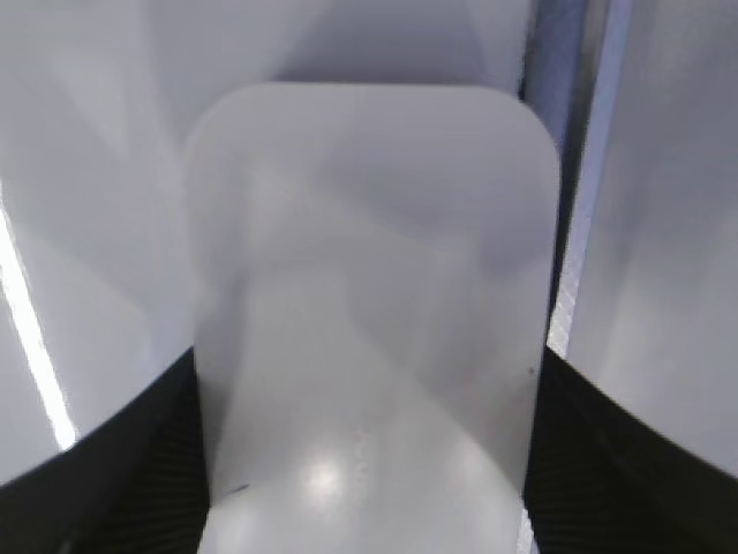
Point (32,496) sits 6.7 centimeters from the camera.
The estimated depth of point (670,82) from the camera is 11.9 centimeters.
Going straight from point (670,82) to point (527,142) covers 4.9 centimeters.
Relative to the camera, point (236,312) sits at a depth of 10.0 centimeters.
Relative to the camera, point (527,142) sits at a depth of 9.2 centimeters.
